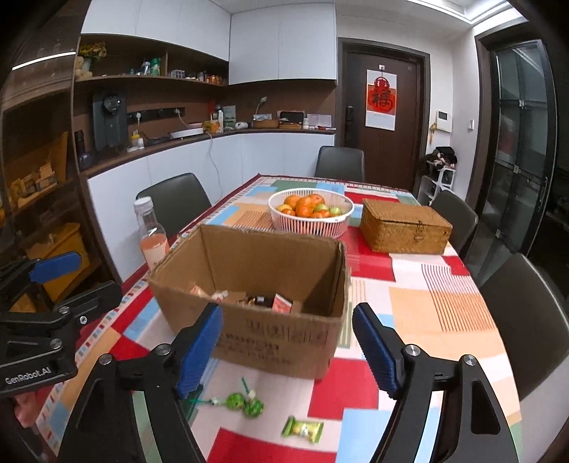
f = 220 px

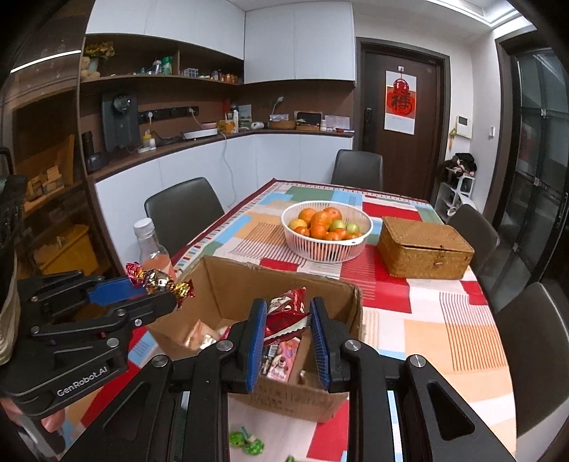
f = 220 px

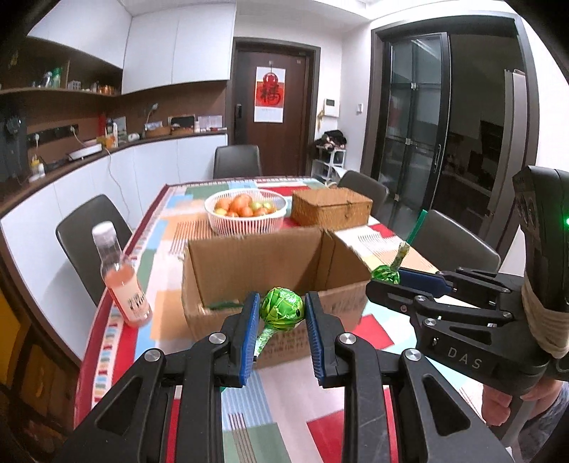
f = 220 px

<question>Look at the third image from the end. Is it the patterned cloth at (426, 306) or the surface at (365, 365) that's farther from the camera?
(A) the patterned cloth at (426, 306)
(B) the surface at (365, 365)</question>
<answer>A</answer>
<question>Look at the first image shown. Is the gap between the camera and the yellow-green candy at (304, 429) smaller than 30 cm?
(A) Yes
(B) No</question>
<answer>A</answer>
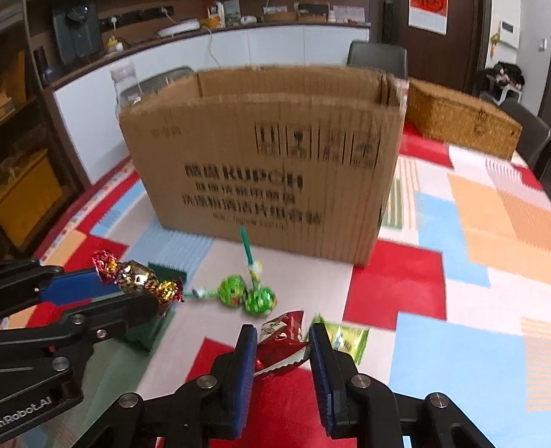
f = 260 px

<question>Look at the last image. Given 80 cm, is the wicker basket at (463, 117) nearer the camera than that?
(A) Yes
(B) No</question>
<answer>A</answer>
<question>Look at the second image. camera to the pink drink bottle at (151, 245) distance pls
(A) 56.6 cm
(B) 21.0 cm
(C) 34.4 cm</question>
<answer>C</answer>
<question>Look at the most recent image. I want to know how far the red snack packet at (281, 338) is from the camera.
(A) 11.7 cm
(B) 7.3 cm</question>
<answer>A</answer>
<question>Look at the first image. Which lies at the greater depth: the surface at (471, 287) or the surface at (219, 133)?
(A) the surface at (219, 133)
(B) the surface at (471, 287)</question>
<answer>A</answer>
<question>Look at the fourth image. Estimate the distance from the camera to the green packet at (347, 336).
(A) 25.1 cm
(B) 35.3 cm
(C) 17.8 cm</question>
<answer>C</answer>
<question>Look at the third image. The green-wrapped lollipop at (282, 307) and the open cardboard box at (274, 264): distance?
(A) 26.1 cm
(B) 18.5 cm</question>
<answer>A</answer>
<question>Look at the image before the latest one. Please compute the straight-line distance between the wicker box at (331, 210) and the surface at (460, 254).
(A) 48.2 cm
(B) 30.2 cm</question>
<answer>A</answer>
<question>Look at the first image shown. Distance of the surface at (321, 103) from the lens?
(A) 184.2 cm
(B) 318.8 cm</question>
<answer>A</answer>
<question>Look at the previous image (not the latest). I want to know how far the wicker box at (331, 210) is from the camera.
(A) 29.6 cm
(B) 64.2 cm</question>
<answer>B</answer>
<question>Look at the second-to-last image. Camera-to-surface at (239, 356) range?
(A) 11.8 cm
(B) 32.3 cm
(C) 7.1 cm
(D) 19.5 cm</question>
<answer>C</answer>
